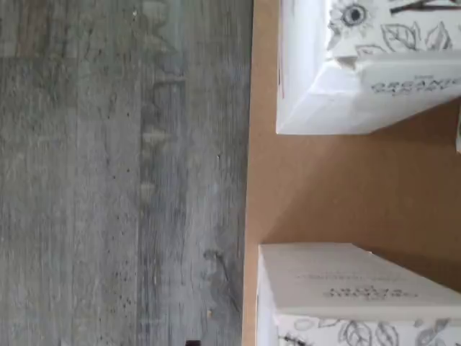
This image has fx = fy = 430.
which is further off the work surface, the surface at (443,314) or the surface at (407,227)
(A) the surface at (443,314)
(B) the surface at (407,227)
(A) the surface at (443,314)
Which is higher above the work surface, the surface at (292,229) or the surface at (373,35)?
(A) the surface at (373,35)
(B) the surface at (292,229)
(A) the surface at (373,35)
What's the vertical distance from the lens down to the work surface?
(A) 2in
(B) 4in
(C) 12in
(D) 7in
(C) 12in
